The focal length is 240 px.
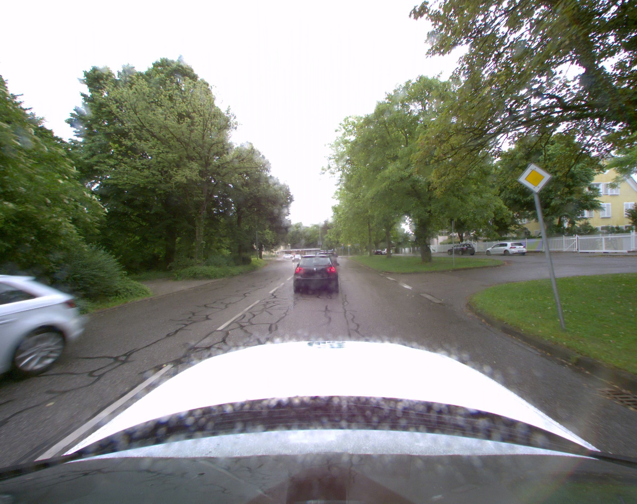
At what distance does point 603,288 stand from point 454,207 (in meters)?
9.27

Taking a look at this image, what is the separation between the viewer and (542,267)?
12.4 meters

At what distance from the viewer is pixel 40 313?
326cm

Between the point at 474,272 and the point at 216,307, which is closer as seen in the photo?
the point at 216,307

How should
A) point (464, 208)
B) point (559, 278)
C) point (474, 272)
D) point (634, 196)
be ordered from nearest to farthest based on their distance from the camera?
1. point (559, 278)
2. point (474, 272)
3. point (464, 208)
4. point (634, 196)

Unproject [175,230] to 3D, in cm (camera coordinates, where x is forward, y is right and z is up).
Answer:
(1865, -1154, 155)

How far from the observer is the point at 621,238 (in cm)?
1982

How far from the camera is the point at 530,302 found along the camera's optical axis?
5825 mm

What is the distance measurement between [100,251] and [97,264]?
993 mm

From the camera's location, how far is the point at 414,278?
12293 millimetres

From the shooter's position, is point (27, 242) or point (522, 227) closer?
point (27, 242)

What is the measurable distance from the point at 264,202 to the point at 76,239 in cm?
1937

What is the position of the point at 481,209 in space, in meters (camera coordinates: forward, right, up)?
(14.18, 9.43, 2.42)

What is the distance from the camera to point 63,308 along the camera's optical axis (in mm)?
3544

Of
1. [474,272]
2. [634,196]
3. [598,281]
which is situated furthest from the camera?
[634,196]

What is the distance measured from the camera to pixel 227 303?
24.0ft

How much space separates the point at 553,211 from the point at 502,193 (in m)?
5.42

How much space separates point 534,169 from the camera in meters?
4.36

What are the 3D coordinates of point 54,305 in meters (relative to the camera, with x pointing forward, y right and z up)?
(3.44, -3.88, -0.78)

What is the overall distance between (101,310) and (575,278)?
13.0 metres

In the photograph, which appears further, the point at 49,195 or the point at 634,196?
the point at 634,196

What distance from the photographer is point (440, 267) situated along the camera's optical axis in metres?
15.3

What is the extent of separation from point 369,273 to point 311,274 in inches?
362
